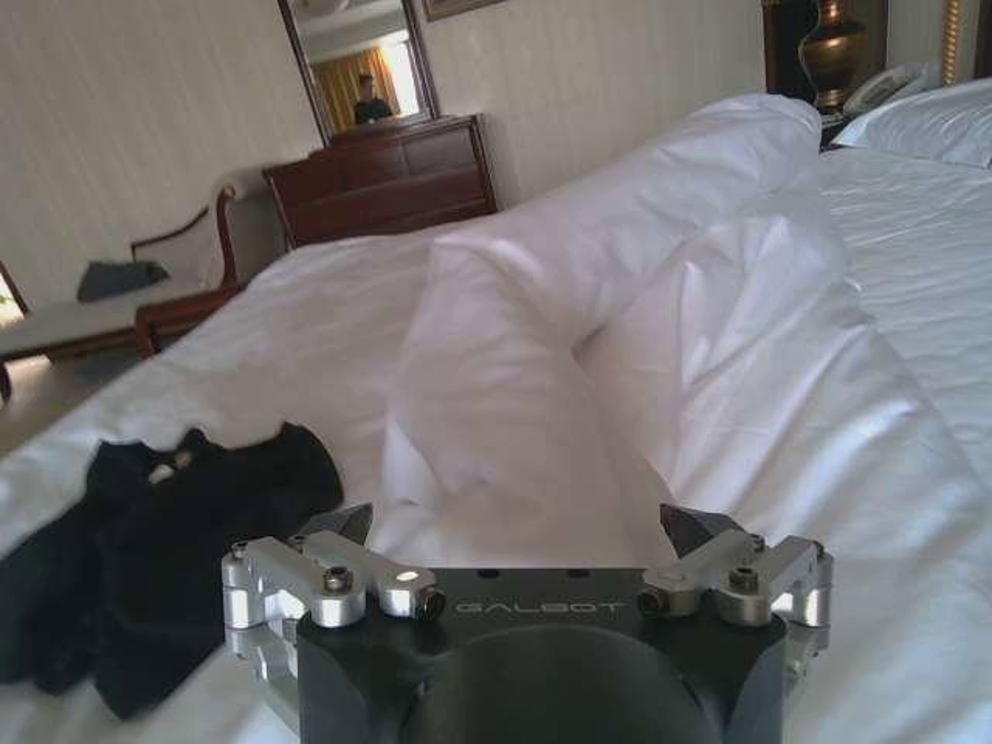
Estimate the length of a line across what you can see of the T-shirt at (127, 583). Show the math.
Actual size ≈ 28.4 cm
Endpoints: (37, 686), (246, 447)
Size in the image = √((246 − 37)² + (686 − 447)²) = 317 px
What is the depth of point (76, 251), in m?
3.916
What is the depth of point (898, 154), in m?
1.450
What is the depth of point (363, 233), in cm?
329.5
